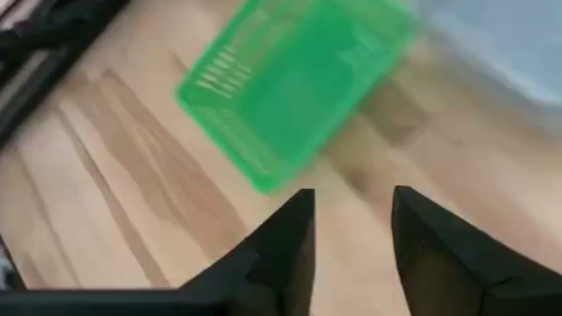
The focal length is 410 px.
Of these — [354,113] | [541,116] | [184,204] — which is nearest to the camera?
[541,116]

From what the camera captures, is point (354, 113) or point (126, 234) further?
point (126, 234)

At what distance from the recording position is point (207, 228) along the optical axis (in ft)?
1.18

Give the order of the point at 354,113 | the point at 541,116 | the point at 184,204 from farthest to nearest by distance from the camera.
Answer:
the point at 184,204 → the point at 354,113 → the point at 541,116

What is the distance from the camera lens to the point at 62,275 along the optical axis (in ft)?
1.39

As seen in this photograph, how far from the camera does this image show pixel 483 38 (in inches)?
11.01

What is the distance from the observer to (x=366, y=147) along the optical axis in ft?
1.02

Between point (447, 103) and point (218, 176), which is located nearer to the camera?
point (447, 103)

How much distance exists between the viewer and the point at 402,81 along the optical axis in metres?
0.30

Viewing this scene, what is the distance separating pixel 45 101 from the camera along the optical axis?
451mm

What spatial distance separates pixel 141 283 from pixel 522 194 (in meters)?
0.32

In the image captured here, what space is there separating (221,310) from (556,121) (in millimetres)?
296

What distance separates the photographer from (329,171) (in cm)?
32.1

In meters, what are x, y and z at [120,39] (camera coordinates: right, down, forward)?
(-0.160, -0.119, 0.416)

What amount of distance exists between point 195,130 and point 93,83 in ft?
0.44

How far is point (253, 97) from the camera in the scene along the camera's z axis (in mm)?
349

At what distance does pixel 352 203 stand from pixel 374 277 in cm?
5.7

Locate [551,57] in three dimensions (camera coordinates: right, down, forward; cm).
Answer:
(18.5, -6.9, 26.1)

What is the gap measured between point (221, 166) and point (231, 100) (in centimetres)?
5.9

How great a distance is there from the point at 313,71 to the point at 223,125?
8.4 centimetres

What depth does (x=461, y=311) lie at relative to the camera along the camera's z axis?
64mm

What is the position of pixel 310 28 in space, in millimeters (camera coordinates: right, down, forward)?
(25, -108, 334)

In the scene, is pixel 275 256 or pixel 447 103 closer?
pixel 275 256
